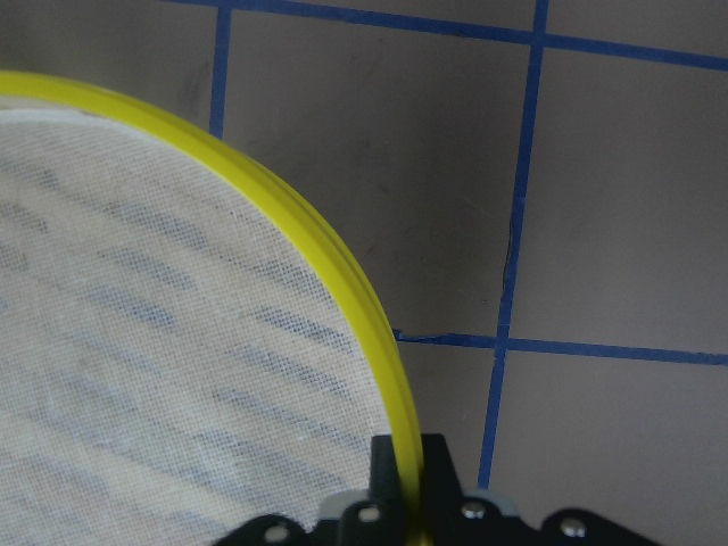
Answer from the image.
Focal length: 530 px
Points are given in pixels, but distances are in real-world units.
distance pixel (25, 480) to pixel (333, 272)	13 centimeters
closest between pixel (273, 138) and pixel (333, 272)	Pixel (333, 272)
pixel (25, 480) camera depth	17 centimeters
